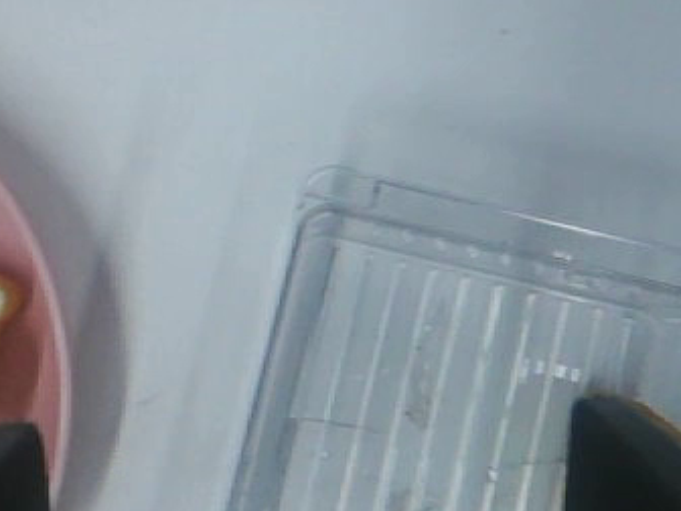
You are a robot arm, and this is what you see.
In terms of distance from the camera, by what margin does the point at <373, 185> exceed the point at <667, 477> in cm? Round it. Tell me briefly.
I'd say 23 cm.
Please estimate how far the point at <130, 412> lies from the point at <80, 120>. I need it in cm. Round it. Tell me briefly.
Best guess: 10 cm.
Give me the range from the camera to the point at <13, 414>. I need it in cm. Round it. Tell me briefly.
That's 31 cm.
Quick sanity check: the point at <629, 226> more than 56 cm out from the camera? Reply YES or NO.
NO
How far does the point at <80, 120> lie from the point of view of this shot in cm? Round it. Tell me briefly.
Around 32 cm.
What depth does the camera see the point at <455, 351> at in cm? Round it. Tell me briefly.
I'd say 33 cm.
